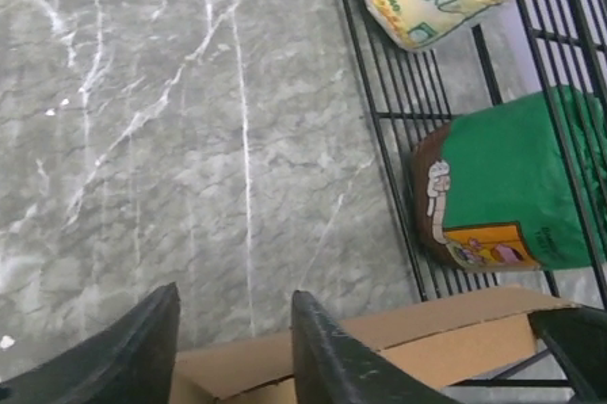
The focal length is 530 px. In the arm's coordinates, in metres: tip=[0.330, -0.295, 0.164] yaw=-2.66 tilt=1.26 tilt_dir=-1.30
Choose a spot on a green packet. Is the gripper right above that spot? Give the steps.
Green packet: pixel (495, 205)
Where the gripper would land: (77, 344)
Error right in the image ≈ 0.239 m
Error up in the image ≈ 0.103 m
Image right, in the arm's axes = (cos(yaw), sin(yaw)) = (cos(-2.66), sin(-2.66)) = (-0.886, -0.463)
Image up, in the arm's axes = (-sin(yaw), cos(yaw)) = (0.463, -0.886)
Move = error right × image right + error up × image up = 0.239 × (-0.886, -0.463) + 0.103 × (0.463, -0.886) = (-0.164, -0.202) m
New position = tip + move = (0.330, -0.295) + (-0.164, -0.202) = (0.166, -0.497) m
Length of the move = √((-0.164)² + (-0.202)²) = 0.260 m
Lined up (within 0.02 m)? 0.260 ≥ 0.02, so no
